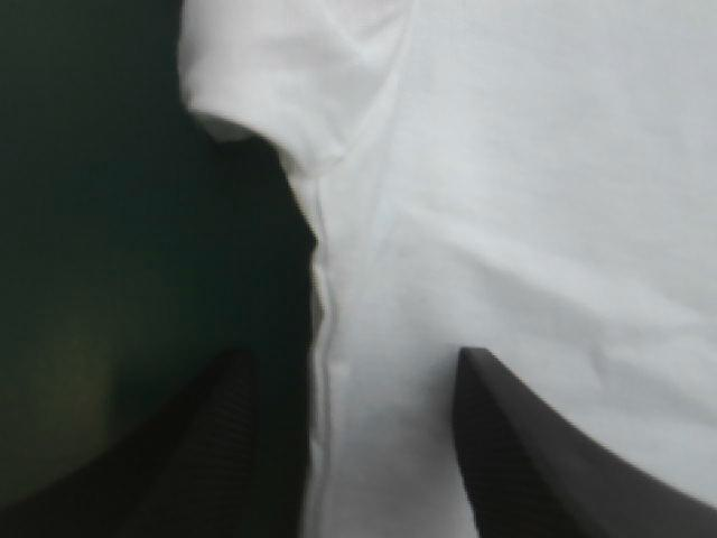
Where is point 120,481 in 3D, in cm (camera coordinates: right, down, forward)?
(-2.9, 3.0, 7.0)

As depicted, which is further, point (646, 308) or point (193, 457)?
point (646, 308)

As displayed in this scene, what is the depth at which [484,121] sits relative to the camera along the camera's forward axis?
13.4 centimetres

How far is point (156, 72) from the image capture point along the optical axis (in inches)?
4.71

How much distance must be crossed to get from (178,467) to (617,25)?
13.5 cm

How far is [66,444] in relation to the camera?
121 millimetres

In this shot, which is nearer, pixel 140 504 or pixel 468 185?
pixel 140 504

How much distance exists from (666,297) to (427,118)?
0.242 ft

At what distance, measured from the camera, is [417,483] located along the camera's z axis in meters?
0.130

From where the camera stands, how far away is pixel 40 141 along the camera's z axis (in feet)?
0.389

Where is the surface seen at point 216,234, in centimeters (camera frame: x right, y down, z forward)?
(-3.0, -0.1, 12.2)

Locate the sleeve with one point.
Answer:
[281,89]

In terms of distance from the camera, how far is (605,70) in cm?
13.5

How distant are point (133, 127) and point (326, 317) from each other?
59 millimetres

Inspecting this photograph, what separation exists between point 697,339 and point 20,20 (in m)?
0.171

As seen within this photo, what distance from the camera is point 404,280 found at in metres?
0.128

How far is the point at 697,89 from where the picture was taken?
138mm

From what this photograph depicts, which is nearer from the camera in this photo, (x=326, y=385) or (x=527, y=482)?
(x=527, y=482)
